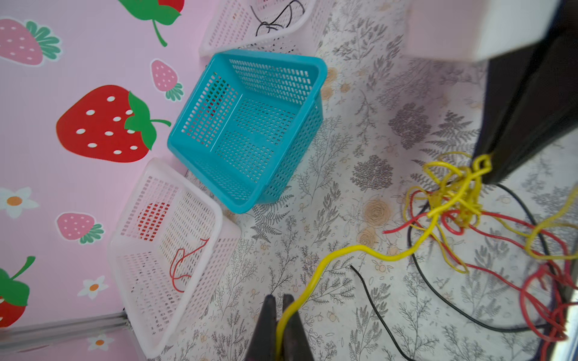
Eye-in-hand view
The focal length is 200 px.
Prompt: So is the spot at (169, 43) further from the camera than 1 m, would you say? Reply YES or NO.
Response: NO.

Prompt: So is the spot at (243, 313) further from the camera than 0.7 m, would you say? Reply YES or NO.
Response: NO.

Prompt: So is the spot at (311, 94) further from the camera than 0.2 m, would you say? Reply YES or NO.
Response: YES.

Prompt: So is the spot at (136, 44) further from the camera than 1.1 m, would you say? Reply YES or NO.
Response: NO.

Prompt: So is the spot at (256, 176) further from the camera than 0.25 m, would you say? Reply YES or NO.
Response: YES.

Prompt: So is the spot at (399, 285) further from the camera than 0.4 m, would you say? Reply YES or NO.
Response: NO.

